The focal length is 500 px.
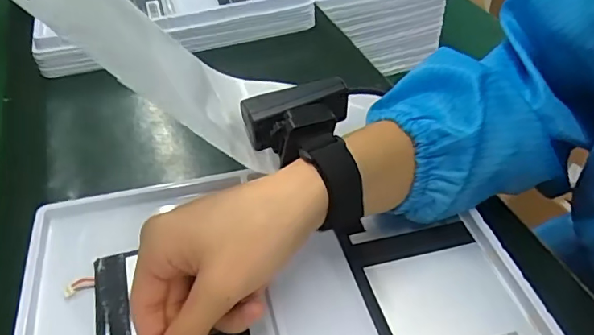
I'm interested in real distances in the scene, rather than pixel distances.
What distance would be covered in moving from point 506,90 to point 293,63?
346 millimetres

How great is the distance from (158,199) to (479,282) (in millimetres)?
242

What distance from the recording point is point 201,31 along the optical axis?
55.7cm

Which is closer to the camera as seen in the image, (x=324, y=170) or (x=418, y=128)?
(x=324, y=170)

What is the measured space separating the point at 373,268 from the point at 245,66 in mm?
347

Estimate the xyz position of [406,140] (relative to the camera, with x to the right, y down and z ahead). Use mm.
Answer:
(71, -18, 328)

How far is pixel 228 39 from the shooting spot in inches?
22.77

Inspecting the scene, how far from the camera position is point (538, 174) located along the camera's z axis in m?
0.357

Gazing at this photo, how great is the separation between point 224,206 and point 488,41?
98.1 cm

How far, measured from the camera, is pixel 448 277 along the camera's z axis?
350mm

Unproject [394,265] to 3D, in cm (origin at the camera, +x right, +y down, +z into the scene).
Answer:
(6.6, 6.6, 35.0)

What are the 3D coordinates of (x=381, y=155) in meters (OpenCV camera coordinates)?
(0.054, -0.008, 0.323)

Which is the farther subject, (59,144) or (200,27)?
(200,27)

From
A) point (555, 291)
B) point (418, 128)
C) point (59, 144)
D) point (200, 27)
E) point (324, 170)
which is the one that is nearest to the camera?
point (324, 170)

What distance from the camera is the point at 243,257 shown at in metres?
0.275

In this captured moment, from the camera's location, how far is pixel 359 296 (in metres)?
0.329

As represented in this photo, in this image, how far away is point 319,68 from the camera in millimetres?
656

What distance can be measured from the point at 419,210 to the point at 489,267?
6.0 cm

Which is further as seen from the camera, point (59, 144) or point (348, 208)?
point (59, 144)

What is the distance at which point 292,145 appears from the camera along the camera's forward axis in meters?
0.314

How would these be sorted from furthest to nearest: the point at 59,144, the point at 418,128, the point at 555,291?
the point at 59,144 → the point at 555,291 → the point at 418,128

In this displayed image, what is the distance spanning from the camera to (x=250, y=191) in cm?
29.1

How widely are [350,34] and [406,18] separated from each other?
108mm
